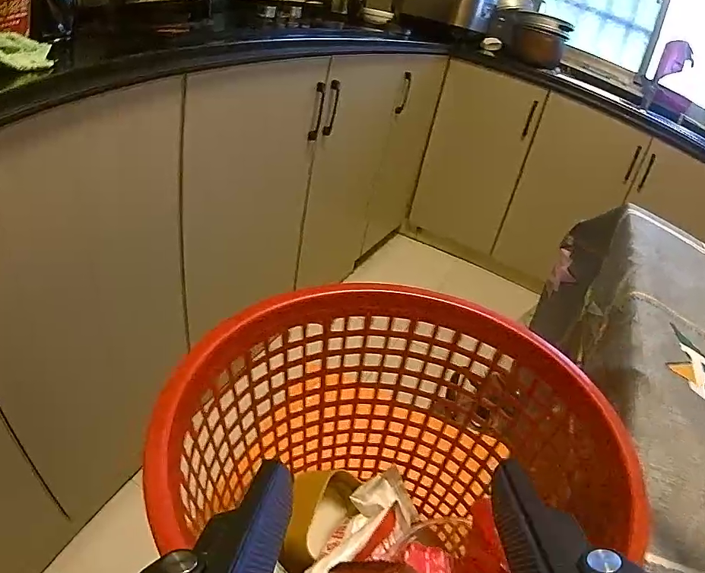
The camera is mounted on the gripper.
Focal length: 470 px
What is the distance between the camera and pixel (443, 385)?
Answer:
264 mm
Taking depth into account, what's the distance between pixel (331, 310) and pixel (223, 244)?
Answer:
654 mm
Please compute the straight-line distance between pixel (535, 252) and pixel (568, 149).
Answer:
405 mm
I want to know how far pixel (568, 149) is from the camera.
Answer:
1392 mm
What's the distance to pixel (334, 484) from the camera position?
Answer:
275 mm
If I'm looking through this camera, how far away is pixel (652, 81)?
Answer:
1427 mm
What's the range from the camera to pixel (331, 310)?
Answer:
246 mm
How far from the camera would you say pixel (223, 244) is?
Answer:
851 mm
